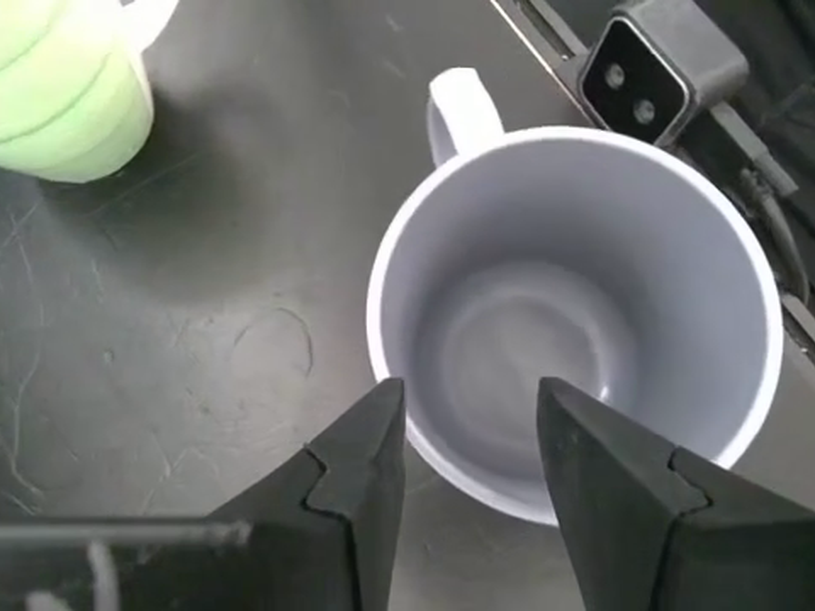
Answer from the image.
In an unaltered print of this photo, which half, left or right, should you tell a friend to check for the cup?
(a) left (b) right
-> (b) right
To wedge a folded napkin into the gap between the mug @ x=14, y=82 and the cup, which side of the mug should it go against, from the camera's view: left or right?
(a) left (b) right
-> (b) right
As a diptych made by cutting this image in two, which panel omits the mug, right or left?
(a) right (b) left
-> (a) right
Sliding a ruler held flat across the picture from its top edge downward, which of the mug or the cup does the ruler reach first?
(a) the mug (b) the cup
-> (a) the mug
